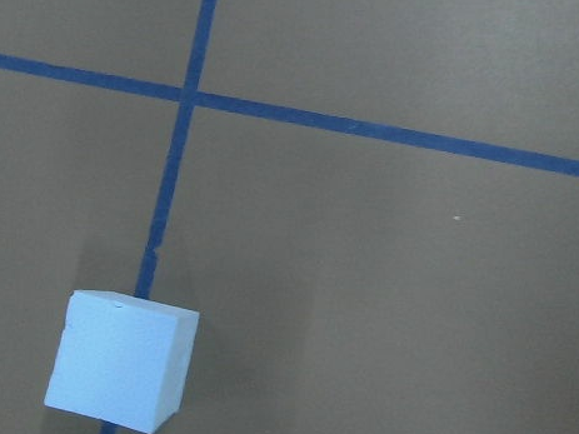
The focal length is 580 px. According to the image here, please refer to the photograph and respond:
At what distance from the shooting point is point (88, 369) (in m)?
0.29

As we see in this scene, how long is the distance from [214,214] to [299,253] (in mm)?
59

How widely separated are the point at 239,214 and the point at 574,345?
0.21 m

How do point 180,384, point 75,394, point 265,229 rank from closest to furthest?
point 75,394
point 180,384
point 265,229

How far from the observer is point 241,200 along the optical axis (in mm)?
362

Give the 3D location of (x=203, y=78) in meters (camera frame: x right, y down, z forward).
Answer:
(-0.056, -0.091, 0.373)

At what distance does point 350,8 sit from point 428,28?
5.1 centimetres

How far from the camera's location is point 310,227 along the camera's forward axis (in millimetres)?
358

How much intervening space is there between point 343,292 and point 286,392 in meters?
0.07

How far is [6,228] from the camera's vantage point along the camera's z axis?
14.31 inches

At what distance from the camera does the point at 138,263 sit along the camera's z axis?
0.36 metres

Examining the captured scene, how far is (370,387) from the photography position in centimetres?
34.5

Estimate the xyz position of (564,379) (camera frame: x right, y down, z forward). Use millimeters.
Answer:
(158, 94, 343)

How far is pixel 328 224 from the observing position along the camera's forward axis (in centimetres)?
35.8

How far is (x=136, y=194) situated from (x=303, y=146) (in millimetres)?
110

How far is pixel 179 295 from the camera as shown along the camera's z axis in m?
0.35

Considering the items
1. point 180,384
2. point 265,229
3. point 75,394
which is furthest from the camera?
point 265,229

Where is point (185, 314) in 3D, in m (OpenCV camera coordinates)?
(-0.058, 0.054, 0.320)

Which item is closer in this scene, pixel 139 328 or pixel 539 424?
pixel 139 328

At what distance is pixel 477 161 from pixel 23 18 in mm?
315

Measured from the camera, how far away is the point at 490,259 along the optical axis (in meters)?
0.35

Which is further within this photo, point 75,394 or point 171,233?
point 171,233

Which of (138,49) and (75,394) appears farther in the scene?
(138,49)
